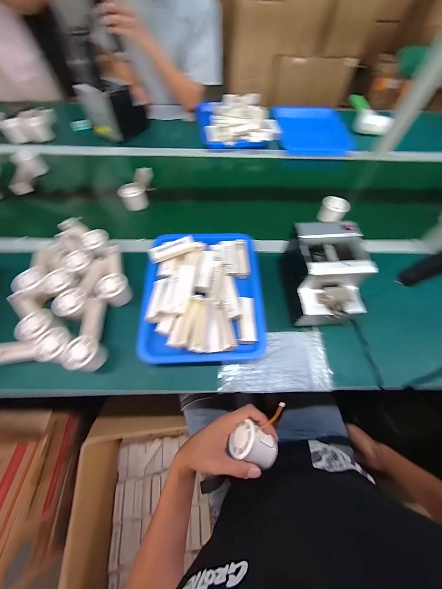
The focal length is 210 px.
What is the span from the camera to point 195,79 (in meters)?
0.94

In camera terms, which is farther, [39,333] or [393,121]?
[393,121]

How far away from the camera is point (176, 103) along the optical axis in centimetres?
94.0

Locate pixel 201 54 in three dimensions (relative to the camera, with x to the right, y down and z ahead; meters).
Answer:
(-0.080, -0.991, 0.882)

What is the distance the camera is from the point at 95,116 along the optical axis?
0.79 metres

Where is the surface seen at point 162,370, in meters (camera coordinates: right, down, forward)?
(-0.171, 0.220, 0.623)

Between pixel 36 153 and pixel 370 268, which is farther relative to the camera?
pixel 36 153

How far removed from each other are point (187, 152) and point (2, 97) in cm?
101.6

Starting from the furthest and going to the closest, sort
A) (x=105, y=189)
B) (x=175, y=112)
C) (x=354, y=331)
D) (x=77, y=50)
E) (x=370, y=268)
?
(x=105, y=189), (x=175, y=112), (x=77, y=50), (x=354, y=331), (x=370, y=268)

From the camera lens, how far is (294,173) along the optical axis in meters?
0.89

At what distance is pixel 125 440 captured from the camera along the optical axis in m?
0.86

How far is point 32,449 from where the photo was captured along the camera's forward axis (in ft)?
1.77

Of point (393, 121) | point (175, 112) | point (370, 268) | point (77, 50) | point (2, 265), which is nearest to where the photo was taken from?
point (370, 268)

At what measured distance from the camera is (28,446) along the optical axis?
0.52m

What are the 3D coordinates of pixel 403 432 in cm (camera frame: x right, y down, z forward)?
(53.7, 40.5, 62.9)

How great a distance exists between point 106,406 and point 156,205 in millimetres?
851

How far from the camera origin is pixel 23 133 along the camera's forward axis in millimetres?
800

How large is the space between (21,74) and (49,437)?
1.59m

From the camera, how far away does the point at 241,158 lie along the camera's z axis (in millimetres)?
875

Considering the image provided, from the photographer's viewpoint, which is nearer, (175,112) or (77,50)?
(77,50)

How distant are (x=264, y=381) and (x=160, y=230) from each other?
34.99 inches

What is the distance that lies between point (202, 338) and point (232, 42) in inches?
108.22

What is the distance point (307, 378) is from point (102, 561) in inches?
35.23
